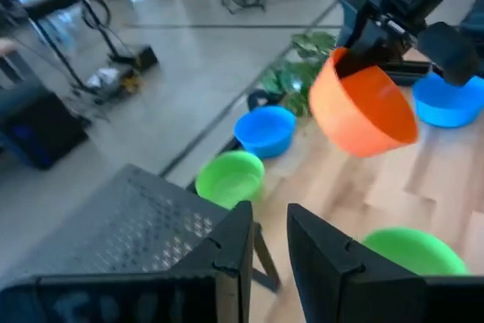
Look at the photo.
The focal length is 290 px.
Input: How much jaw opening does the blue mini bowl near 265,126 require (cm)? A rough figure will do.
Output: 12 cm.
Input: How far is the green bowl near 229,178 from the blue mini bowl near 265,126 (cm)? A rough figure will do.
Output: 14 cm.
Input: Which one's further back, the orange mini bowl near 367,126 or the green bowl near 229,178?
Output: The green bowl.
